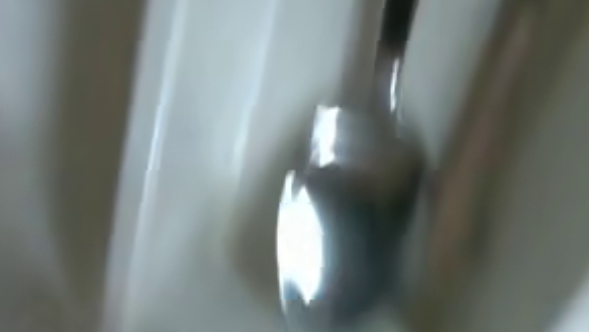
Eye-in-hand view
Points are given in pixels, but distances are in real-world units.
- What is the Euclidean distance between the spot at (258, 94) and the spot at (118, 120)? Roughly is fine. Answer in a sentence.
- A straight line from the spot at (258, 94) to the spot at (118, 120) would be 40 mm long.
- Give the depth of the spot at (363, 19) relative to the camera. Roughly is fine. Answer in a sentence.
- The spot at (363, 19) lies at roughly 167 mm from the camera.
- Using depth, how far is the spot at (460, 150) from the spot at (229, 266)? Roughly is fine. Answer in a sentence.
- Measured in 3D, the distance from the spot at (460, 150) to the spot at (229, 266) is 73 mm.
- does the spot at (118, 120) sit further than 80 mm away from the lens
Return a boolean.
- True
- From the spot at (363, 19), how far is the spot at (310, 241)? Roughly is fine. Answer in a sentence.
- The spot at (363, 19) and the spot at (310, 241) are 63 mm apart.
